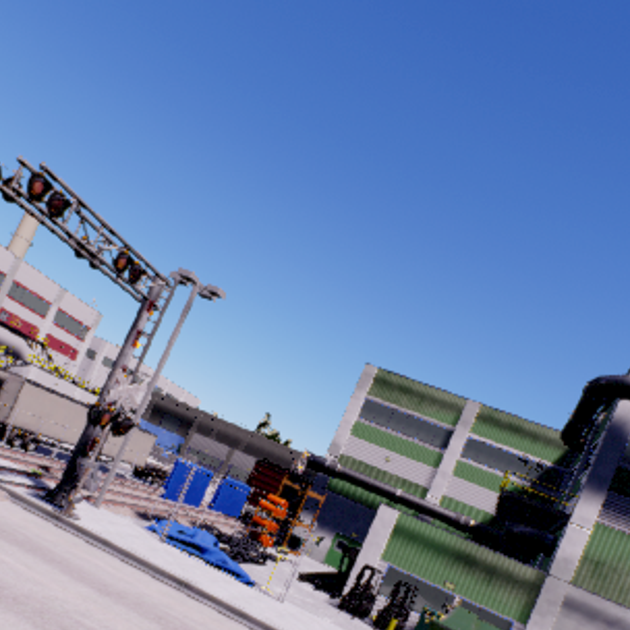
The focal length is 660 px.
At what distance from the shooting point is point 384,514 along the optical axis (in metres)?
30.6

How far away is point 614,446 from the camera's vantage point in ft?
96.9

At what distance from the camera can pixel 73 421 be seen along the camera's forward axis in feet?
135

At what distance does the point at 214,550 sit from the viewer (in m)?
24.9

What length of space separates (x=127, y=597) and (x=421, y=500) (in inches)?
1294

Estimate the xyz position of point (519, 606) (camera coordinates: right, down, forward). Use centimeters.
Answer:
(908, 1307, 2796)

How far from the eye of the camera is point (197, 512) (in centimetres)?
4094

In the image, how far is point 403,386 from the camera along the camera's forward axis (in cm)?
4953

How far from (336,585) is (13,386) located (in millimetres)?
21303

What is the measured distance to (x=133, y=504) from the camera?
29380 millimetres

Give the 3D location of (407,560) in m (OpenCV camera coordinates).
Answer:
(4.33, 11.69, 29.77)

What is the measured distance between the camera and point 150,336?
24.0 metres

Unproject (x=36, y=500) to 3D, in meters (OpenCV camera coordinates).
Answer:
(-9.24, 6.19, 20.70)

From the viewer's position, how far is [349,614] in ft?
87.9

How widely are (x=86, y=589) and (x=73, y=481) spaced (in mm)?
8824

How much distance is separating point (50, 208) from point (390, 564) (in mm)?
21609

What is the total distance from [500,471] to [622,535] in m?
17.5
